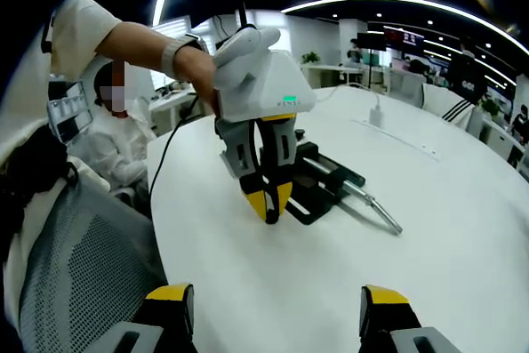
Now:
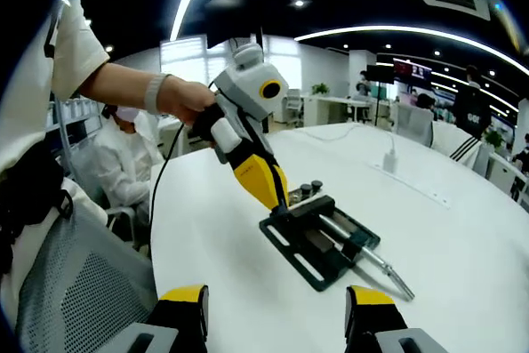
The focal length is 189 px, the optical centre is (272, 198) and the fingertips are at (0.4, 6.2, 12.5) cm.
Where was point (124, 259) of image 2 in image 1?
[127, 220]
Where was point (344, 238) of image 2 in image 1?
[326, 174]
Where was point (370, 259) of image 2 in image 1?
[353, 192]
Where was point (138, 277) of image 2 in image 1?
[140, 236]
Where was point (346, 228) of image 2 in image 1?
[329, 168]
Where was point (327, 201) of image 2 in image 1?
[310, 146]
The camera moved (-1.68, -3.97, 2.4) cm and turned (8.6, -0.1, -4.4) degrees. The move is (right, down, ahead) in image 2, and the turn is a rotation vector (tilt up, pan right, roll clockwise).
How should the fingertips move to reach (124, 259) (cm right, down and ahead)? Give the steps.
Match in image 1: (127, 220)
Lens distortion: too large to triangulate
Estimated depth ~ 20.0 cm
Right of the camera ~ -21.4 cm
Down from the camera ~ 8.7 cm
From the fingertips = (right, down, depth) - fingertips = (-21.4, 8.7, 20.0) - (0.4, 6.2, 12.5) = (-21.8, 2.5, 7.5) cm
Between the fingers? no
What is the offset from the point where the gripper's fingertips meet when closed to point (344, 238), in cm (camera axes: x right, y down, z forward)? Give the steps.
Match in image 1: (326, 174)
Lens distortion: too large to triangulate
Estimated depth ~ 22.9 cm
Right of the camera ~ 9.3 cm
Down from the camera ~ 5.2 cm
From the fingertips = (right, down, depth) - fingertips = (9.3, 5.2, 22.9) - (0.4, 6.2, 12.5) = (8.9, -1.0, 10.4) cm
Between the fingers? no
